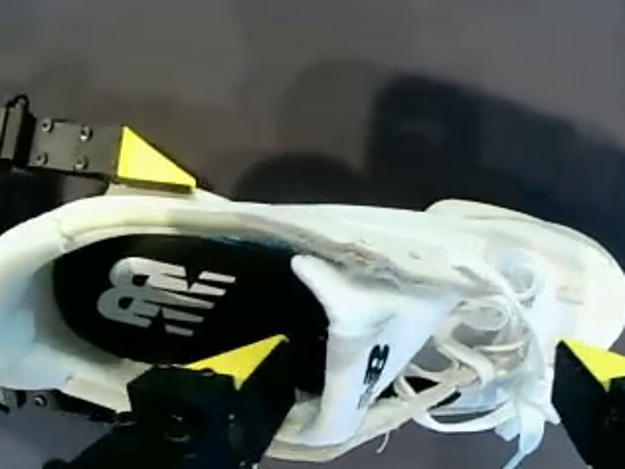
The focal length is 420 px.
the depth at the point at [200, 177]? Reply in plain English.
Seen from the camera, the point at [200, 177] lies at a depth of 20.3 centimetres.
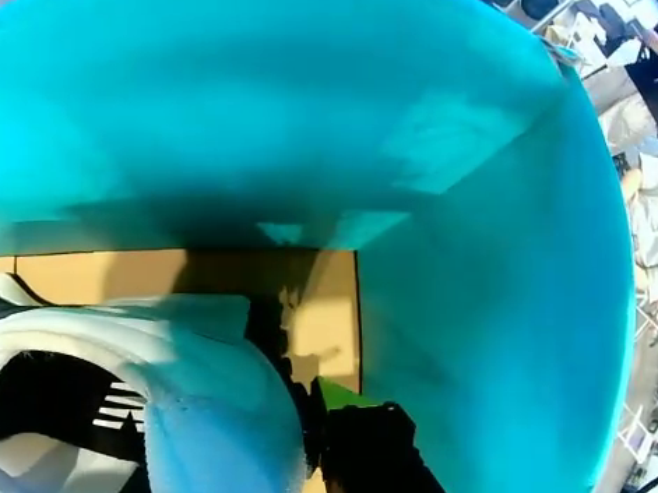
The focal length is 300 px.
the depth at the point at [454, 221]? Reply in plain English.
Seen from the camera, the point at [454, 221] lies at a depth of 8.4 centimetres.
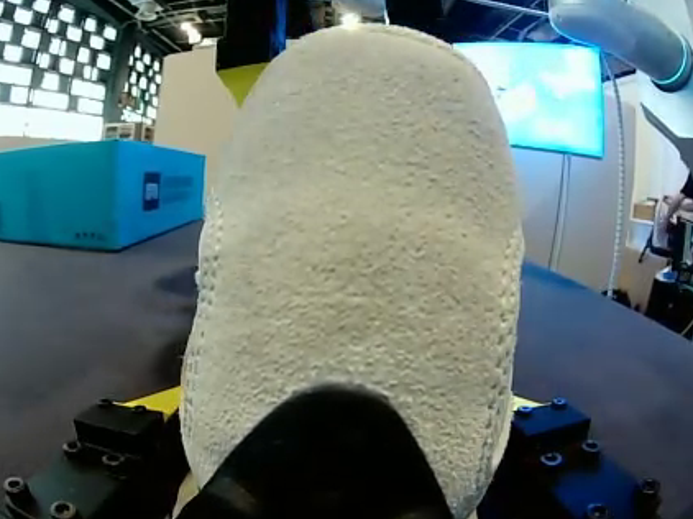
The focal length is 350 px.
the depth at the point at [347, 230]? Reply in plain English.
Seen from the camera, the point at [347, 230] lies at a depth of 5.3 centimetres.
